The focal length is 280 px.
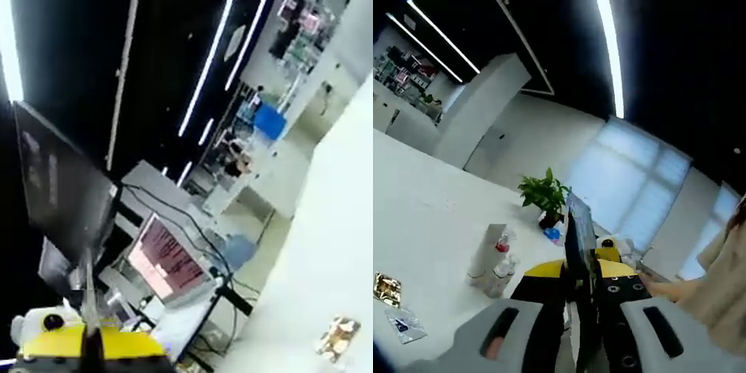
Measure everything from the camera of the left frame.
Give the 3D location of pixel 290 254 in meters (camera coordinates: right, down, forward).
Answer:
(0.296, 0.175, 0.707)

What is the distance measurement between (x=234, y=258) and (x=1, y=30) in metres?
3.605

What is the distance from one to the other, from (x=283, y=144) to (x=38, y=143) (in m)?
2.438

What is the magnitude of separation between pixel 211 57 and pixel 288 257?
15.604ft

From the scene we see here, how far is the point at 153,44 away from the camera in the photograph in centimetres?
333.6

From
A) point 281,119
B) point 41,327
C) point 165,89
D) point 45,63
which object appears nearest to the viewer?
point 41,327

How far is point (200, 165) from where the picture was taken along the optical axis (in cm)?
621.9

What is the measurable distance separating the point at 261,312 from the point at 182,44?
414.5 cm

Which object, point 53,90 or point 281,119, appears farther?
point 281,119

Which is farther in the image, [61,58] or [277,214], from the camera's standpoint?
[277,214]

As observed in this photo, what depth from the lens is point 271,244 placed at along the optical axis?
329.1cm

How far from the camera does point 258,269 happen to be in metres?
3.039

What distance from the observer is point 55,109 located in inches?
100.29

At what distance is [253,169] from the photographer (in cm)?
322.6

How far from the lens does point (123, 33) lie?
2.657 m

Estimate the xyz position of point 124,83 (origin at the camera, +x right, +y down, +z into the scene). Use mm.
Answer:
(-709, -1298, 3248)

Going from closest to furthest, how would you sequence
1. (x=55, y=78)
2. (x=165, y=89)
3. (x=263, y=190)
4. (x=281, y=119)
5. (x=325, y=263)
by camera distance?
(x=325, y=263) → (x=55, y=78) → (x=281, y=119) → (x=263, y=190) → (x=165, y=89)

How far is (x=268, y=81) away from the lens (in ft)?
17.682

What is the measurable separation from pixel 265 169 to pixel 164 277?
2.372 meters

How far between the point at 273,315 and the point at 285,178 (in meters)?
2.476

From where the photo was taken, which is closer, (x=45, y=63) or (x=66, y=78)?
(x=45, y=63)

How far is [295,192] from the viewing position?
9.341 ft

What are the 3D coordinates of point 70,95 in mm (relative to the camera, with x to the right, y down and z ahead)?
(-1155, -979, 2602)
